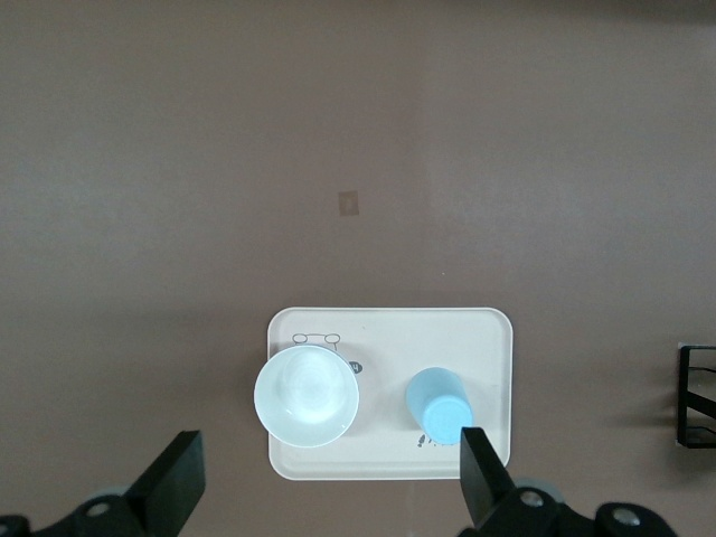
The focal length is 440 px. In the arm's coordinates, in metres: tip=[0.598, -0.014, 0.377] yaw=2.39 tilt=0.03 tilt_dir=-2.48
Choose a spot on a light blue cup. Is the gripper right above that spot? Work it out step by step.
Light blue cup: pixel (436, 397)
Where the gripper would land: (352, 304)
Gap right in the image ≈ 0.091 m
Gap up in the image ≈ -0.092 m
Image right, in the arm's axes = (cos(yaw), sin(yaw)) = (cos(2.39), sin(2.39)) = (-0.731, 0.683)
Image up, in the arm's axes = (-sin(yaw), cos(yaw)) = (-0.683, -0.731)
Move = gap right × image right + gap up × image up = 0.091 × (-0.731, 0.683) + (-0.092) × (-0.683, -0.731) = (-0.004, 0.129) m
New position = tip + move = (0.598, -0.014) + (-0.004, 0.129) = (0.594, 0.115) m
Distance to move = √((-0.004)² + 0.129²) = 0.129 m
Lined up (within 0.02 m)? 0.129 ≥ 0.02, so no
